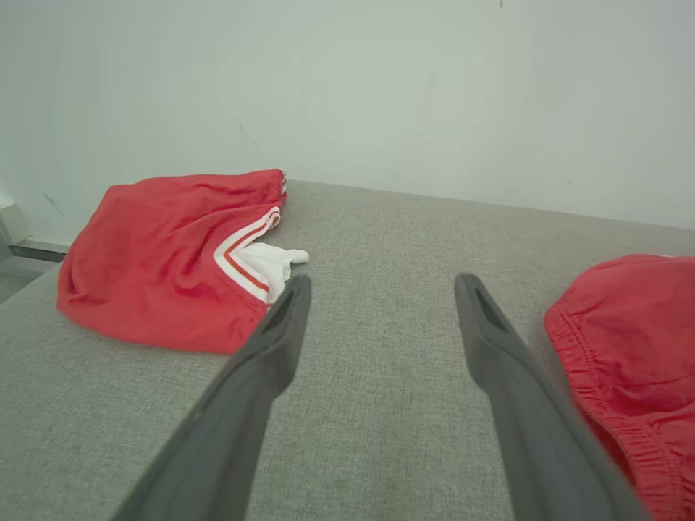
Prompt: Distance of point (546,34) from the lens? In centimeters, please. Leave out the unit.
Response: 51.3

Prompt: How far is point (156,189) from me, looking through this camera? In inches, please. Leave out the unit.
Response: 13.3

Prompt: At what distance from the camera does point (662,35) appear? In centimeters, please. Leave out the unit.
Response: 48.1

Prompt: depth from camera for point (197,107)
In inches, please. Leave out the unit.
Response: 26.2

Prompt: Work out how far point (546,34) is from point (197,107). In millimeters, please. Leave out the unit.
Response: 595

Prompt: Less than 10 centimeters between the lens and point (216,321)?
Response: no

